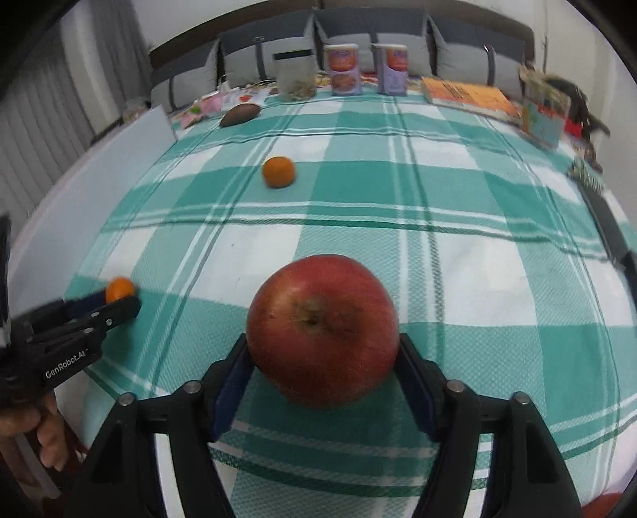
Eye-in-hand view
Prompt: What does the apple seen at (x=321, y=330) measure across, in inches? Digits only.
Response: 2.3

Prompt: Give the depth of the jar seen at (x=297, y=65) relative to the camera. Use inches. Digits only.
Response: 14.1

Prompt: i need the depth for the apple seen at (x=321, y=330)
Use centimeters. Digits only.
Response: 8.4

